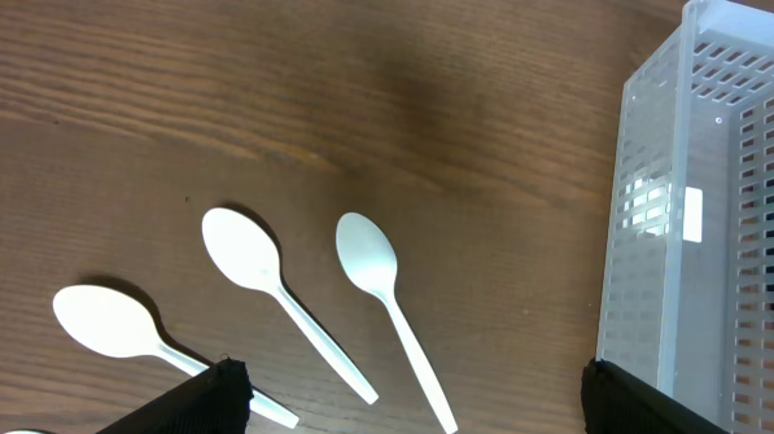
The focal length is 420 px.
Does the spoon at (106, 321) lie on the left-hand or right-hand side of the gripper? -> left
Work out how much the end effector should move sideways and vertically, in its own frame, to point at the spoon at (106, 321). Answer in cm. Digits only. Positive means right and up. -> [-19.5, -9.7]
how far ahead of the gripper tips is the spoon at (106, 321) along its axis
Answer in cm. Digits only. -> 14.5
